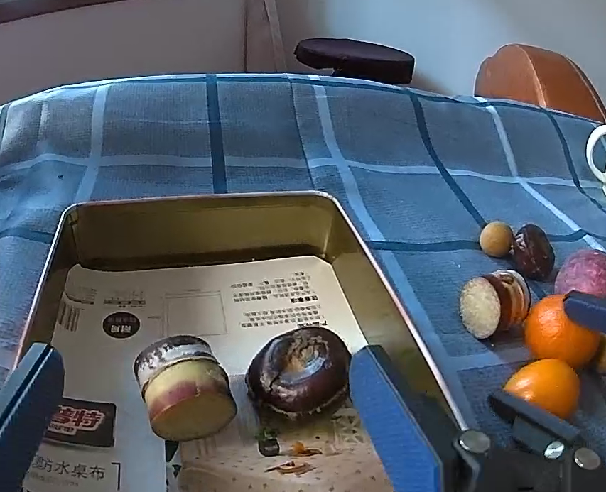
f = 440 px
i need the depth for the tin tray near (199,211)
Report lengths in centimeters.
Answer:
23.7 centimeters.
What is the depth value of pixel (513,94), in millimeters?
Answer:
1454 millimeters.
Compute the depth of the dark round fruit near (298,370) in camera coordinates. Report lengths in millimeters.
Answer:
166 millimeters.
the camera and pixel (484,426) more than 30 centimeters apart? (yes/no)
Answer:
No.
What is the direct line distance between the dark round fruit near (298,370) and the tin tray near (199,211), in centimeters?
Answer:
11.3 centimeters.
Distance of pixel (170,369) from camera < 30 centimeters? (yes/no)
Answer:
Yes.
